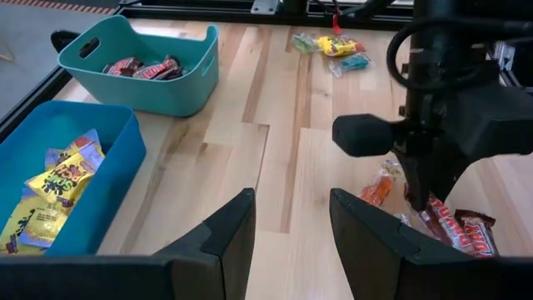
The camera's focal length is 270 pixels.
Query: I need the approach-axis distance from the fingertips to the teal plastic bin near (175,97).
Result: about 25.9 centimeters
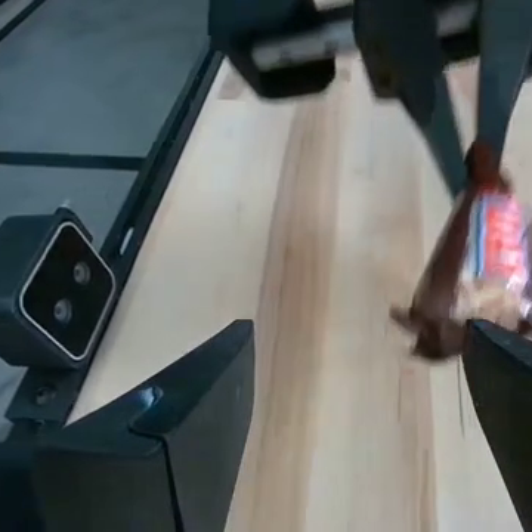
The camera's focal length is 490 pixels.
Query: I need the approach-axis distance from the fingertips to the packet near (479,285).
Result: about 3.2 centimeters
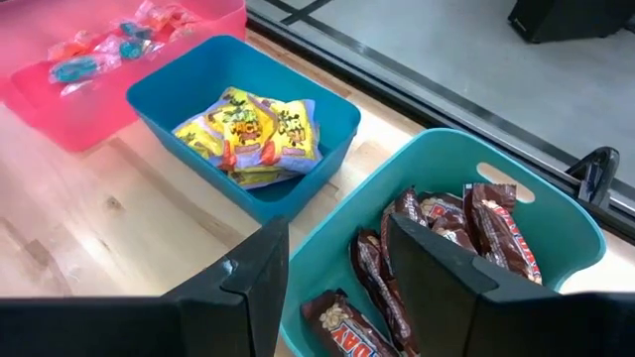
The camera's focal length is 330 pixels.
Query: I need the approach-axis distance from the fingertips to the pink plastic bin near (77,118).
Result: about 20.7 centimeters
